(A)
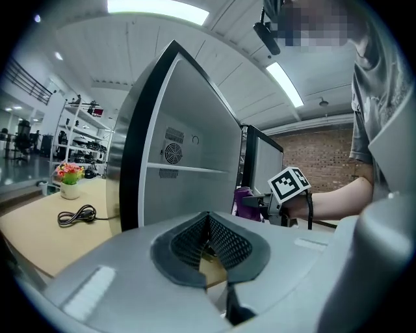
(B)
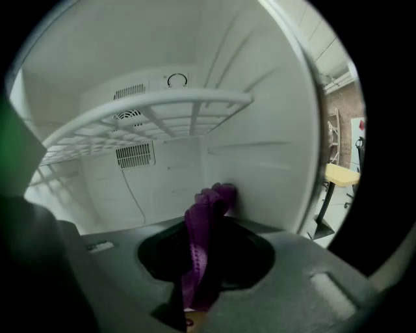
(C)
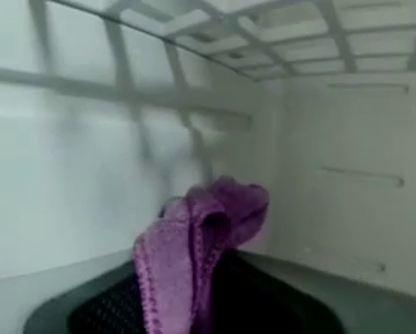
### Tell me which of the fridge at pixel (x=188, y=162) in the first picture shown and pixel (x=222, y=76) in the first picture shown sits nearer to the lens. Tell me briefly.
The fridge at pixel (x=188, y=162) in the first picture shown is closer to the camera.

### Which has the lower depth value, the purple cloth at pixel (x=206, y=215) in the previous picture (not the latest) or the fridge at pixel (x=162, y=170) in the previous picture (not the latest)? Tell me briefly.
The purple cloth, it seems.

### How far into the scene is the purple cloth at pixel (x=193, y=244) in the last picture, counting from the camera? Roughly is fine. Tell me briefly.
The purple cloth at pixel (x=193, y=244) in the last picture sits about 9 cm away.

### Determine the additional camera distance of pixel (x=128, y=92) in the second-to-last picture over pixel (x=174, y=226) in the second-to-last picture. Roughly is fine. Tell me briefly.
Close to 9 cm.

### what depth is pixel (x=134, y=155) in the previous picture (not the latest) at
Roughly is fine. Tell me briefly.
19 cm or so.

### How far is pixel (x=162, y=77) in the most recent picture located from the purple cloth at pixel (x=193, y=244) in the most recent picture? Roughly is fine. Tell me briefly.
Roughly 7 cm.

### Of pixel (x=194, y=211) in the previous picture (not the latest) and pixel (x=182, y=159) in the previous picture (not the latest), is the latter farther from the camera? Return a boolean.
true

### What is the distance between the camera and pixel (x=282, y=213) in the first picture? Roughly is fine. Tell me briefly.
19 cm from the camera.

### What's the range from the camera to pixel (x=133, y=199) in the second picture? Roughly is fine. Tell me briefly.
I'd say 21 cm.

